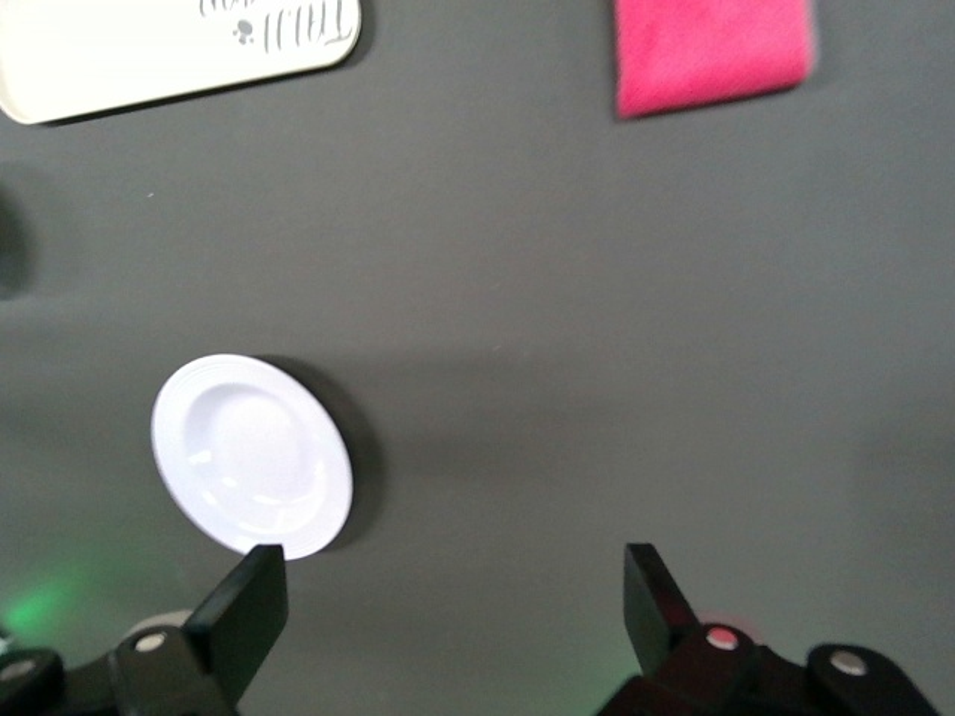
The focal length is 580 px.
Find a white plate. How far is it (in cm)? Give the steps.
Position in the image: (254, 463)
Edges: (171, 377), (331, 537)
Size in the image = √((331 - 171)² + (537 - 377)²) = 226 px
True size ≈ 21.6 cm
Distance from the camera = focal length × true size / size in the image = 580 × 21.6 / 226 = 55.4 cm
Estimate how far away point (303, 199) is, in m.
0.49
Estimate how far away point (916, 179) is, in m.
0.38
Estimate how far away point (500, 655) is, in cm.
58.6
